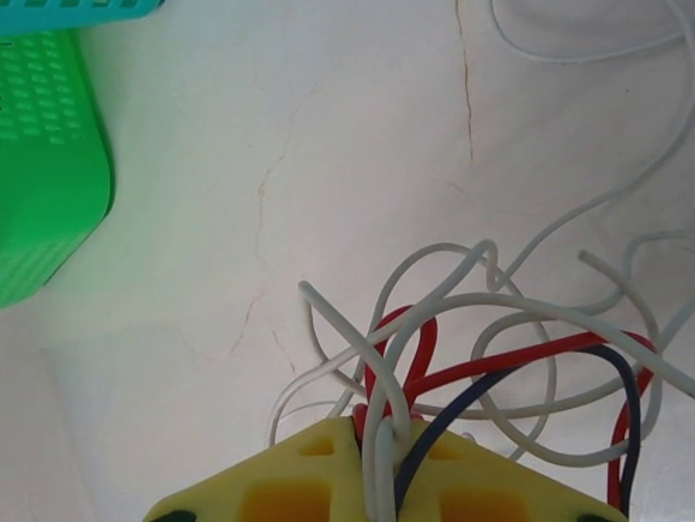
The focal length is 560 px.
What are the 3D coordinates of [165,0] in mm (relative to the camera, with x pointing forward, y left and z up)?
(264, 86, 123)

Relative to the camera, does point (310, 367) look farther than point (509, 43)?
Yes

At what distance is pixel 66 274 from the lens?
400mm

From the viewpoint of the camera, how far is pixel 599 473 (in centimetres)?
15.1

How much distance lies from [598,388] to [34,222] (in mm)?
279

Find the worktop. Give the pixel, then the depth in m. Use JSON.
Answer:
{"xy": [281, 85], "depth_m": 0.217}

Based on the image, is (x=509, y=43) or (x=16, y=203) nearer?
(x=509, y=43)

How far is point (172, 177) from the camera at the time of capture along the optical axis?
282 mm

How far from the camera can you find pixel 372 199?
0.632ft

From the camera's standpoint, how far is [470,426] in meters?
0.176

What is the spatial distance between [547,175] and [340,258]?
86 mm

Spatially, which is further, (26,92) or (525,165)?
(26,92)

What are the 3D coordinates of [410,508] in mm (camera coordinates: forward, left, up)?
(65, -8, -29)

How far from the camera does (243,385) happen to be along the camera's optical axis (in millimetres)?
265

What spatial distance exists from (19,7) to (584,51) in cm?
20.4

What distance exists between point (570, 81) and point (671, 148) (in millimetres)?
31

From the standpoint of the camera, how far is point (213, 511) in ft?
0.215

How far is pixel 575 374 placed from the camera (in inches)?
5.86
